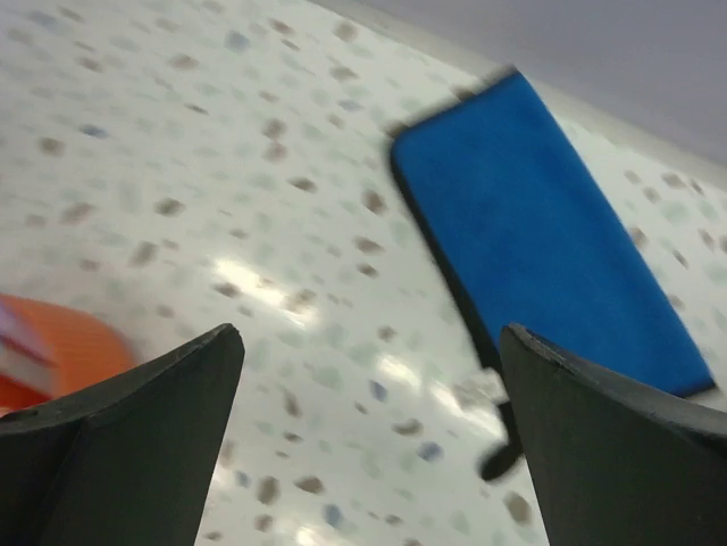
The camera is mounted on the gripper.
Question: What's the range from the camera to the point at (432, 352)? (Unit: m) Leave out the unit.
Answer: 0.338

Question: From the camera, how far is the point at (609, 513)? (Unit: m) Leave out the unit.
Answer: 0.082

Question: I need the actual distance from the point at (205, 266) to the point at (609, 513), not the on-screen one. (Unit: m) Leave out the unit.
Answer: 0.335

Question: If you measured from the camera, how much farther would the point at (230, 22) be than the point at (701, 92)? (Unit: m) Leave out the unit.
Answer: 0.093

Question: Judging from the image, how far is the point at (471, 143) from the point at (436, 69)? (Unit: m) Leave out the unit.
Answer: 0.084

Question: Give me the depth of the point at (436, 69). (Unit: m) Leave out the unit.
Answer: 0.398

